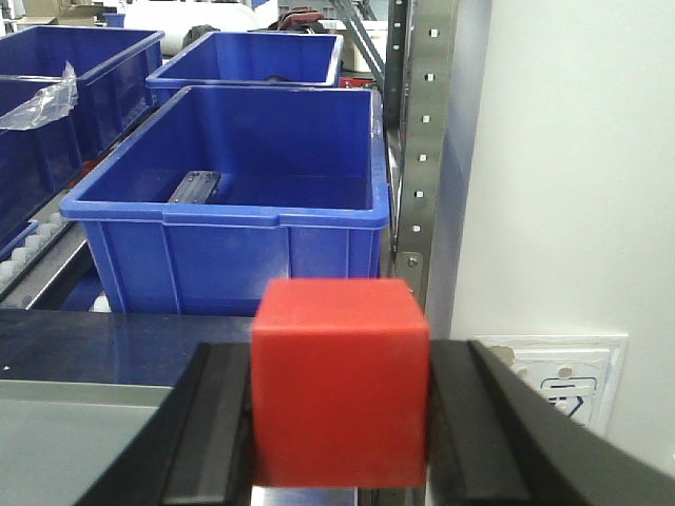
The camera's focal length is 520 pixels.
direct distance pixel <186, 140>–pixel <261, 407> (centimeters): 83.3
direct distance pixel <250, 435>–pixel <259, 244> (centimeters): 46.9
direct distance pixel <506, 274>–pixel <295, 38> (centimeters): 83.6
